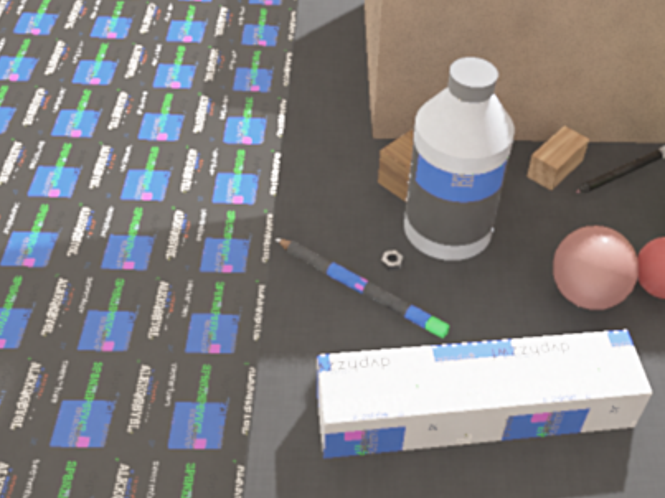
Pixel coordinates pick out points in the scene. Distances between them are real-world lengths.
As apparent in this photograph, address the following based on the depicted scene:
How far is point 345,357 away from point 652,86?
0.346 metres

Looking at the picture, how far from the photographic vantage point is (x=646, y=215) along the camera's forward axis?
655 millimetres

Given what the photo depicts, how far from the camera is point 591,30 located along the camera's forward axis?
24.69 inches

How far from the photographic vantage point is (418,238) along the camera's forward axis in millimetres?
621

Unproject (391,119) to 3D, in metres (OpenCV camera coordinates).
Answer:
(0.048, -0.104, 0.693)

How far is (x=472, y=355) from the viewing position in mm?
520

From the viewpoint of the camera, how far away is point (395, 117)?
69.1 cm

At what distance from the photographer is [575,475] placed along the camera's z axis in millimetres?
513

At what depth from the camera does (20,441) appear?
1.366 m

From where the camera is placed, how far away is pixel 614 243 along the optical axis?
22.04 inches

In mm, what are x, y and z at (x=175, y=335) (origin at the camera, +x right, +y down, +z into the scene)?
(-261, 144, 1495)

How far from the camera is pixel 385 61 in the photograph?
65.0 centimetres

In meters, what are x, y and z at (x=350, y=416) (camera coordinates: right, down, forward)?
(0.011, 0.093, 0.493)

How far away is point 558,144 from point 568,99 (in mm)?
38
